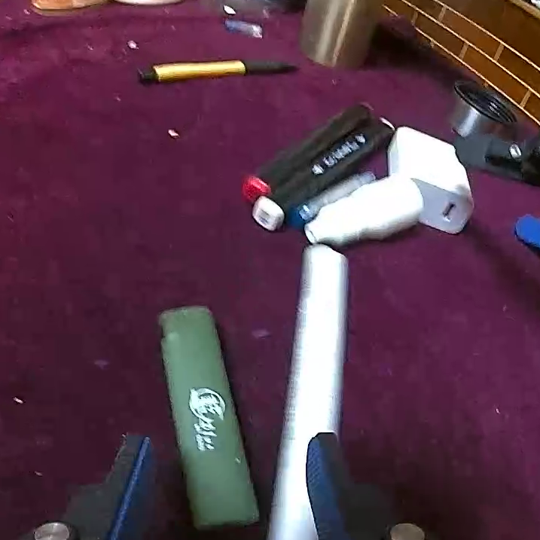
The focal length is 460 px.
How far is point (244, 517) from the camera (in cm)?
13.3
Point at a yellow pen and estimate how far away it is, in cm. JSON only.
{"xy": [212, 72], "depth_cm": 28.9}
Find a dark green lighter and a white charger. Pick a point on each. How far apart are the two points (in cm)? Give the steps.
Dark green lighter: pixel (208, 416), depth: about 14.6 cm
White charger: pixel (431, 179), depth: about 21.6 cm
Offset across the image: about 15.5 cm
Depth offset = 21.6 - 14.6 = 7.0 cm
Straight-line distance = sqrt(offset across the image^2 + depth offset^2) = sqrt(15.5^2 + 7.0^2) = 17.0 cm
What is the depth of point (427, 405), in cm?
17.1
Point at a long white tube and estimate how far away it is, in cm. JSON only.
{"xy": [315, 363], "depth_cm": 16.4}
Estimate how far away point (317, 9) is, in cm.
30.6
